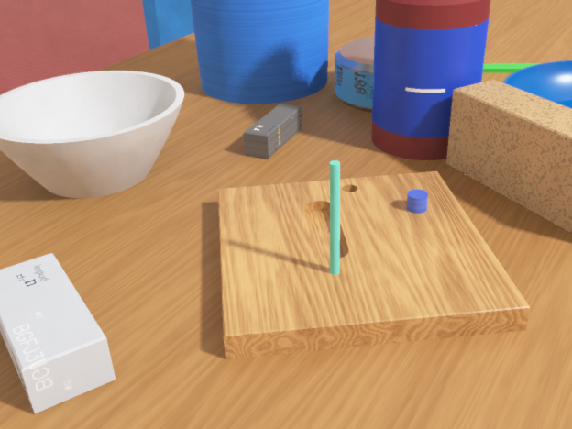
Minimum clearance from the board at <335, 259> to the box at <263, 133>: 5.7cm
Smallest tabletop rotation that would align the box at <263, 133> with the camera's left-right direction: 65°
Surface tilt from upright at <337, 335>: 0°
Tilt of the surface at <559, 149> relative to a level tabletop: 90°
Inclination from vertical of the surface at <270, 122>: 90°
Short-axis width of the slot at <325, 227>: 1.6cm
